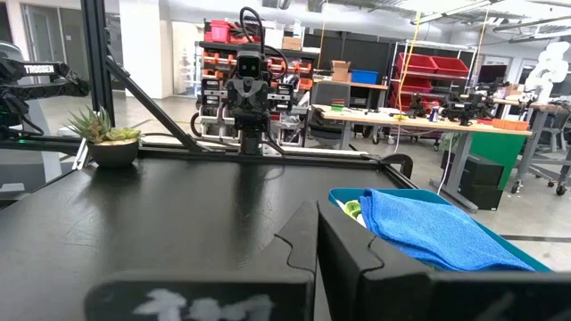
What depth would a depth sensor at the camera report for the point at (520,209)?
255.2 centimetres.
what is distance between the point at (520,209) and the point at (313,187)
281.3 centimetres.
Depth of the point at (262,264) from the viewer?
6.1 centimetres.
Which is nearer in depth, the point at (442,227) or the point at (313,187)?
The point at (442,227).
